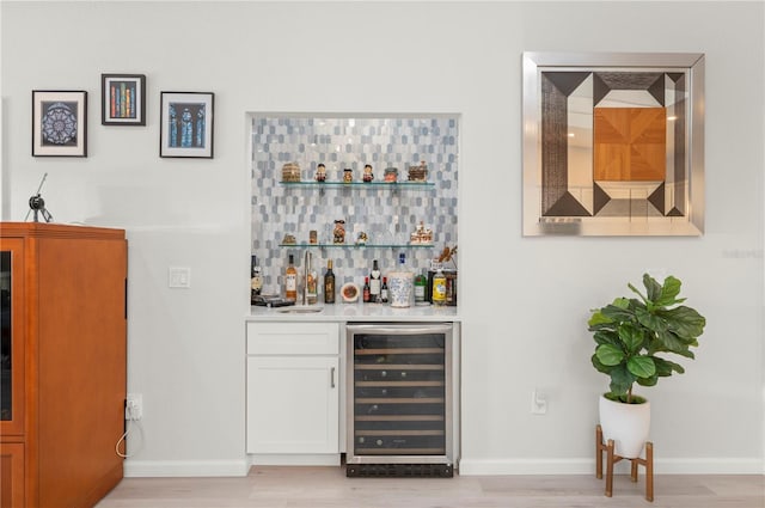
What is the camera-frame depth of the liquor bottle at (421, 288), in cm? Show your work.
Edge pixels: (420, 274), (420, 303)
Real size across the view ≈ 18.4 cm
Apparent size = 303 - 274 = 29 px
Focal length ≈ 540 px
Distance = focal length · real size / apparent size = 540 · 18.4 / 29 = 342.6 cm
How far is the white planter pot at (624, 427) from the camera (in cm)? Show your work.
Edge pixels: (624, 402), (624, 458)
Real size across the view ≈ 26.5 cm
Apparent size = 458 - 402 = 56 px
Distance = focal length · real size / apparent size = 540 · 26.5 / 56 = 255.5 cm
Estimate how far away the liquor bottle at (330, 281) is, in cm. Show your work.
Edge pixels: (329, 259), (329, 303)
Real size across the view ≈ 28.8 cm
Apparent size = 303 - 259 = 44 px
Distance = focal length · real size / apparent size = 540 · 28.8 / 44 = 353.5 cm
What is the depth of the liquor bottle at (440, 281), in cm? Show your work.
Edge pixels: (439, 262), (439, 305)
Real size across the view ≈ 25.5 cm
Apparent size = 305 - 262 = 43 px
Distance = focal length · real size / apparent size = 540 · 25.5 / 43 = 320.2 cm
